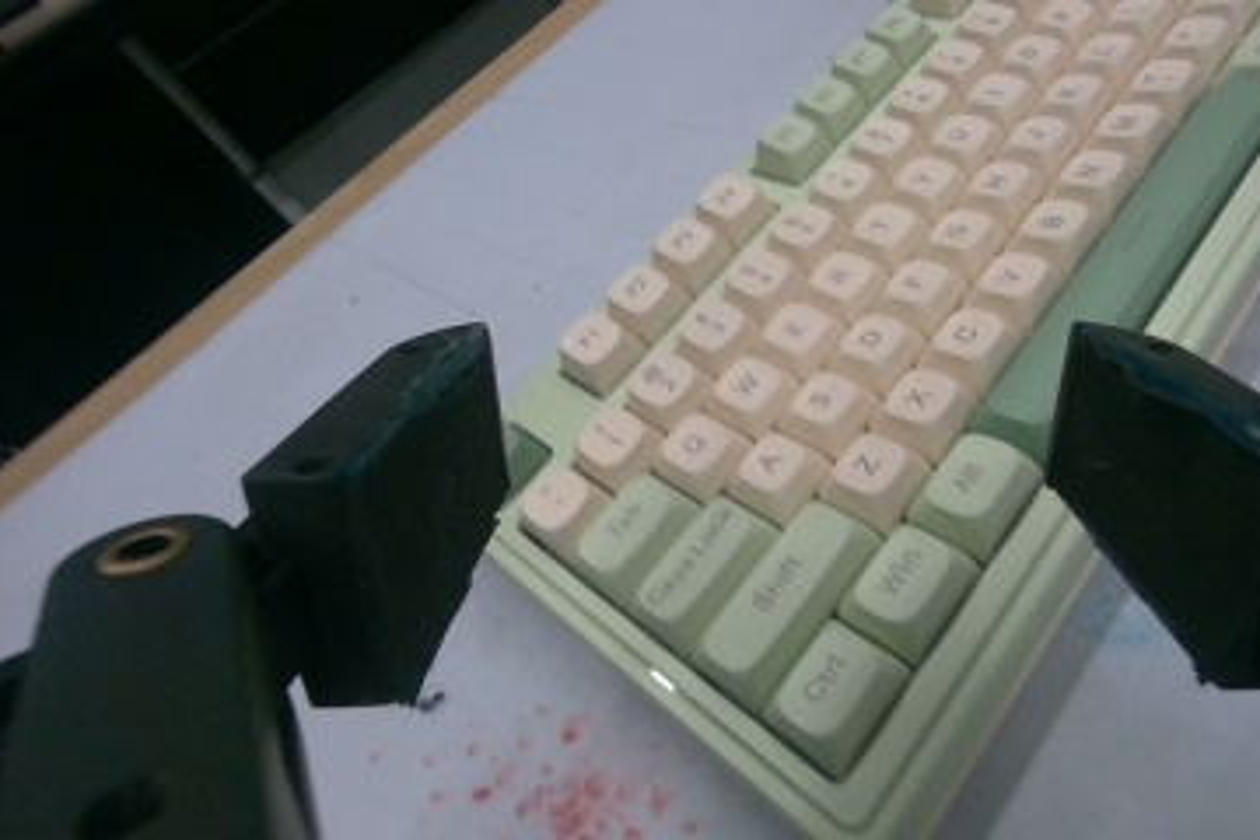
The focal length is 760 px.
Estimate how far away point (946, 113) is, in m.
0.213
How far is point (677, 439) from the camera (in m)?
0.174
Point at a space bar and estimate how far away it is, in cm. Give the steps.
Location: (1132, 264)
Edge pixels: (1100, 243), (1166, 290)
Size in the image = √((1166 − 1100)² + (290 − 243)²) = 81 px
True size ≈ 1.7 cm
Distance from the camera = focal length × true size ÷ size in the image = 760 × 1.7 ÷ 81 = 16.0 cm
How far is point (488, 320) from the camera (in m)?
0.289
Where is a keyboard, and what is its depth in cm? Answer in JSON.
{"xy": [1041, 166], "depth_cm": 19.2}
